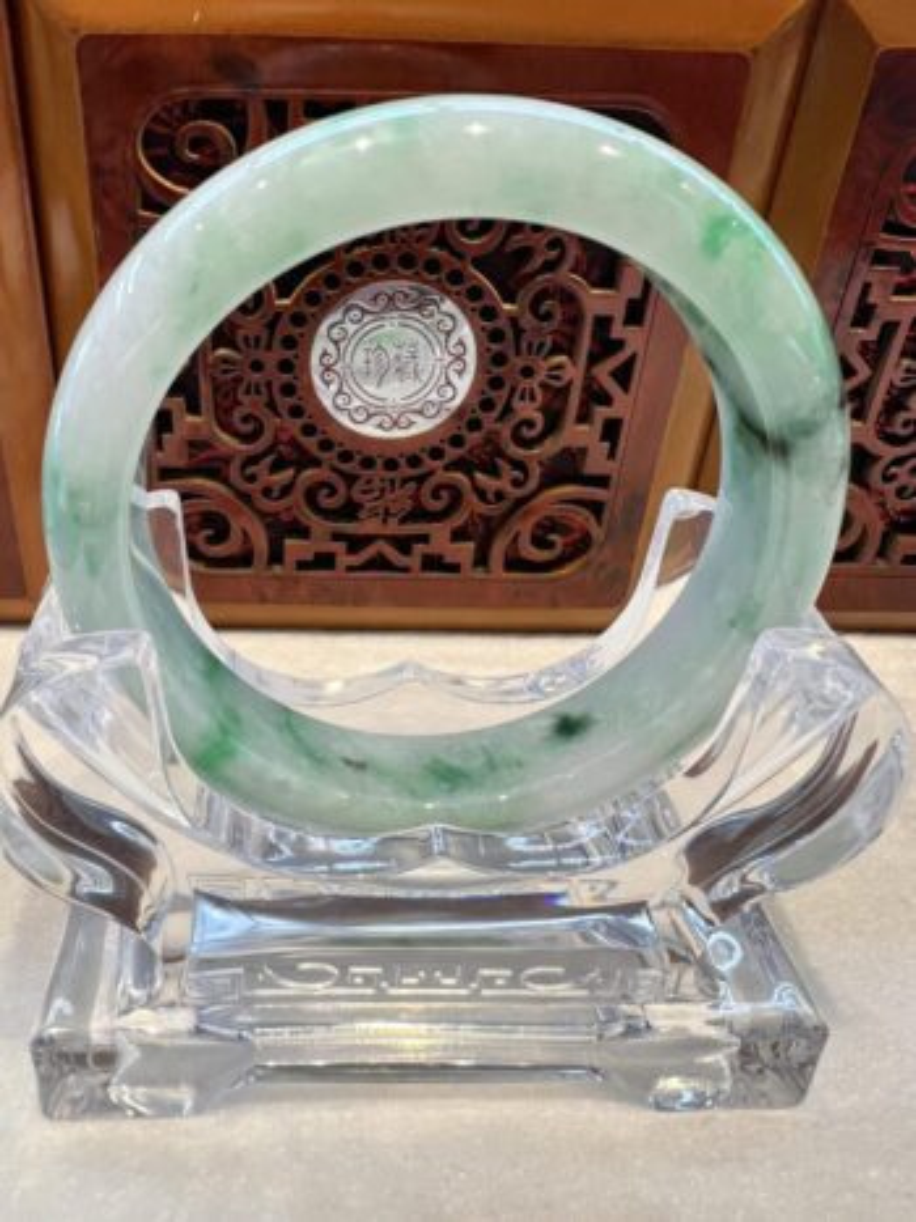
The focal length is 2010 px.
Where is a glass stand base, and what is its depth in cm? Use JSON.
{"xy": [433, 1008], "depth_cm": 19.4}
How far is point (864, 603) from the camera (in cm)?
27.3
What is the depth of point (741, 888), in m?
0.194
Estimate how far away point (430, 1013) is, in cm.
19.3
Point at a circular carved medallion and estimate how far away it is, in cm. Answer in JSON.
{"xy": [393, 359], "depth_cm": 24.4}
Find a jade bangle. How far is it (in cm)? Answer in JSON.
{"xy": [406, 192], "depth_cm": 17.5}
